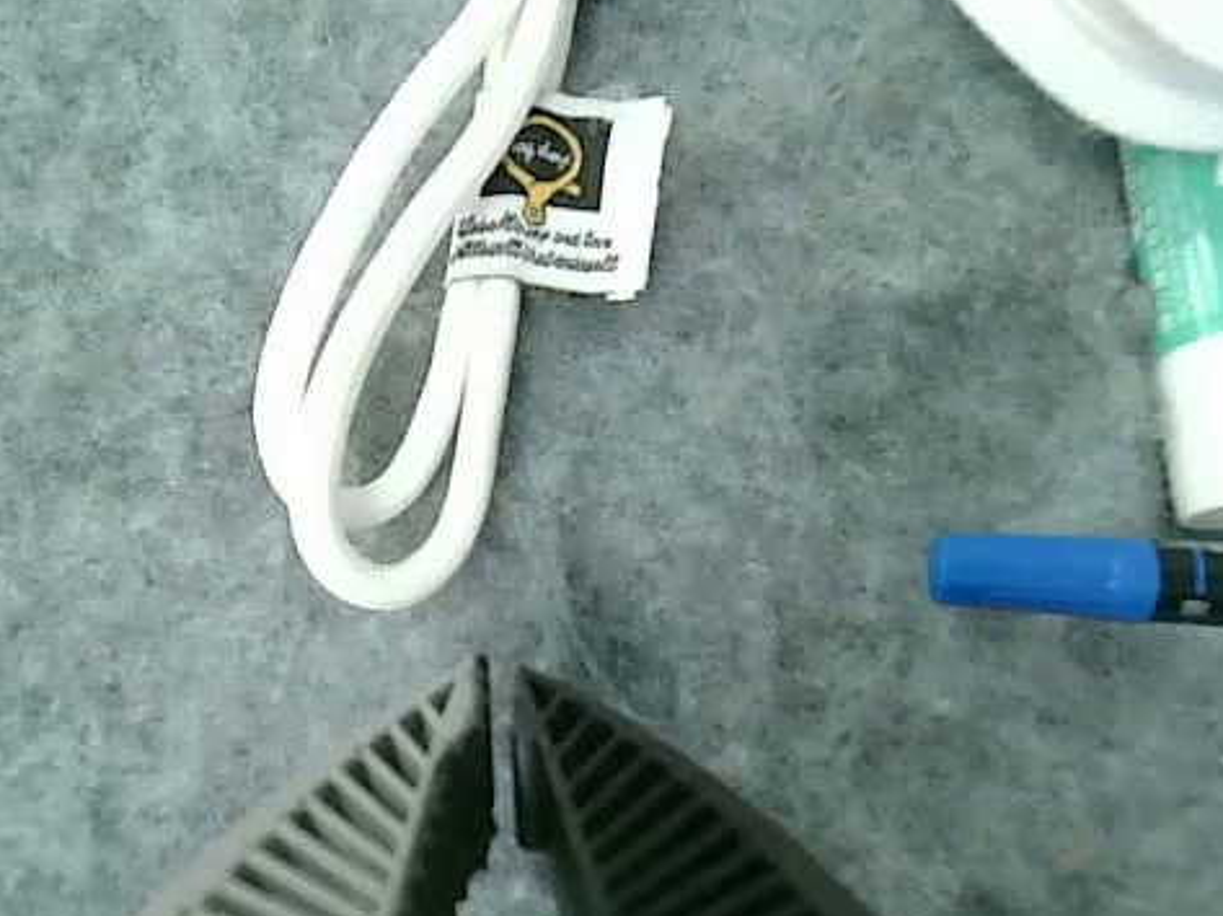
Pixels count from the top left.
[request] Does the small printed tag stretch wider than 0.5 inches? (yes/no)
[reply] Yes.
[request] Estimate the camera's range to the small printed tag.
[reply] 6.3 inches.
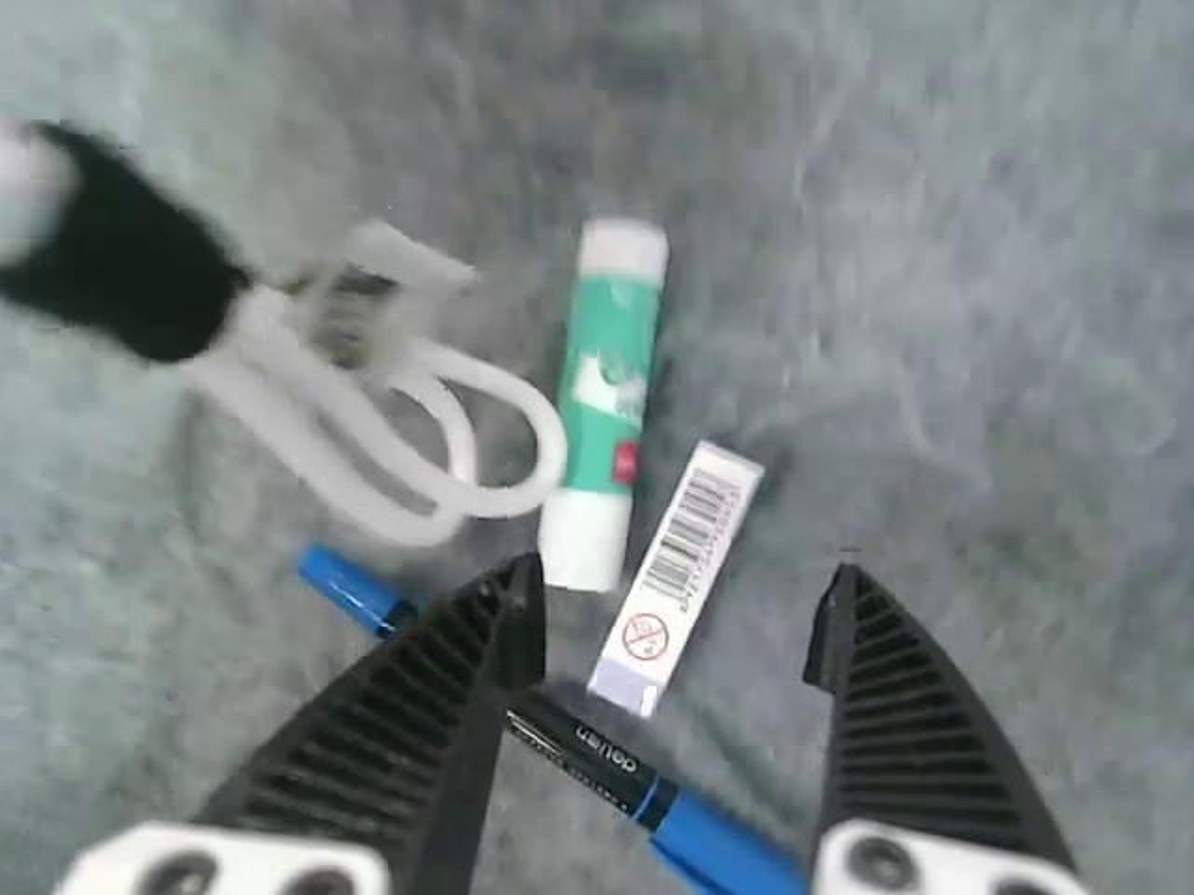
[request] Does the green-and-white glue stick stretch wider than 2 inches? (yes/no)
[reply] No.
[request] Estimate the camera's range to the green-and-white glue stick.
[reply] 7.4 inches.
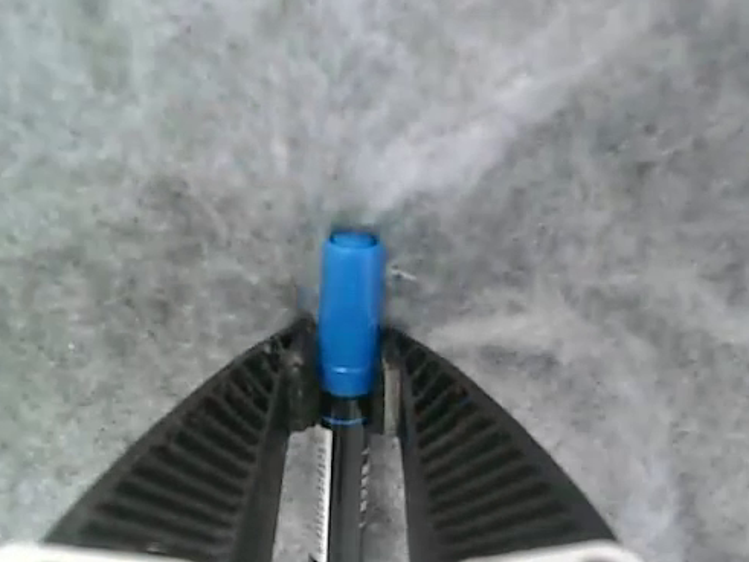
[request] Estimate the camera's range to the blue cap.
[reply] 4.8 inches.
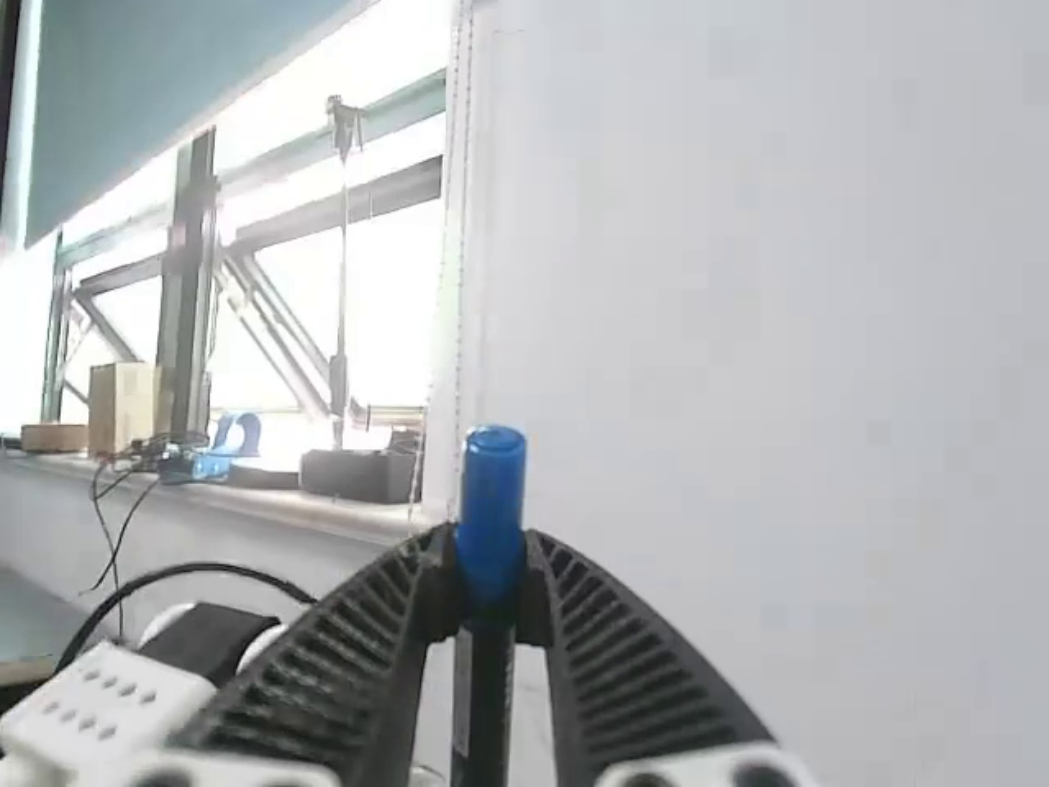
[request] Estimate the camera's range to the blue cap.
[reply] 4.7 inches.
